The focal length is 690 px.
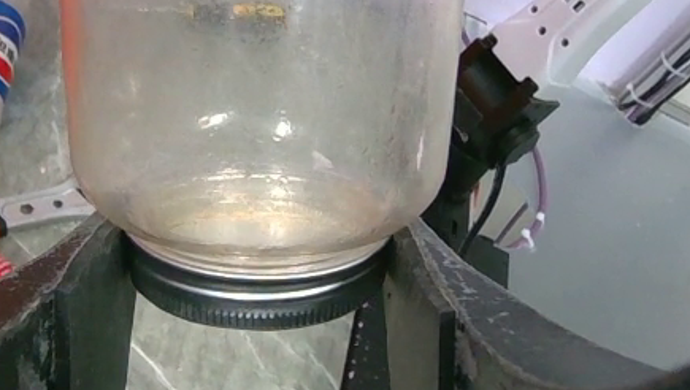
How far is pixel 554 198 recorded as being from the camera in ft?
2.30

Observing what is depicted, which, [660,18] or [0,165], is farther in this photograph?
[660,18]

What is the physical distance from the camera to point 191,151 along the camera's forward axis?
0.10m

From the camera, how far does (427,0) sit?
0.336 feet

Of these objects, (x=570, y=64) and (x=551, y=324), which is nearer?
(x=551, y=324)

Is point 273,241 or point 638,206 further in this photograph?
point 638,206

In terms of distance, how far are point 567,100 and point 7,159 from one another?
62.2cm

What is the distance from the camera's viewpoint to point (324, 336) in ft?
1.64

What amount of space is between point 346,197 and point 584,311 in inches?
22.41

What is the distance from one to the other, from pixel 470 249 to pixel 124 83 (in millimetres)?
523

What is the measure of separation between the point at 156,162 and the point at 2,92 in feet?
1.34

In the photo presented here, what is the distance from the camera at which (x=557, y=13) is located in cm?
50.1

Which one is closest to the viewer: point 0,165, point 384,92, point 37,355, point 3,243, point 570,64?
point 37,355

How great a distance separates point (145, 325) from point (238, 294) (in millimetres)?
359

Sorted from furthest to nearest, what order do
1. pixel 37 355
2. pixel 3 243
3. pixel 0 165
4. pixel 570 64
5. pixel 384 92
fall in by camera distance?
pixel 570 64 > pixel 0 165 > pixel 3 243 > pixel 384 92 > pixel 37 355

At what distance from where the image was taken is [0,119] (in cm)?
45.8

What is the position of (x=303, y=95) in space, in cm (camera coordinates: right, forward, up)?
(-0.6, 9.9, 1.5)

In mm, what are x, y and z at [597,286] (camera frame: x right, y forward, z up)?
(229, 654, -82)

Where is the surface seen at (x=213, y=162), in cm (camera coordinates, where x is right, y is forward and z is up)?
(-2.0, 10.2, 0.5)

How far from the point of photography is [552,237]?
0.67 meters

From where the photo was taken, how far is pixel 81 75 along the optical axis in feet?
0.33

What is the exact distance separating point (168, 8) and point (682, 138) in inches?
35.80

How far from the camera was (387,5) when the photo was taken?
98 millimetres
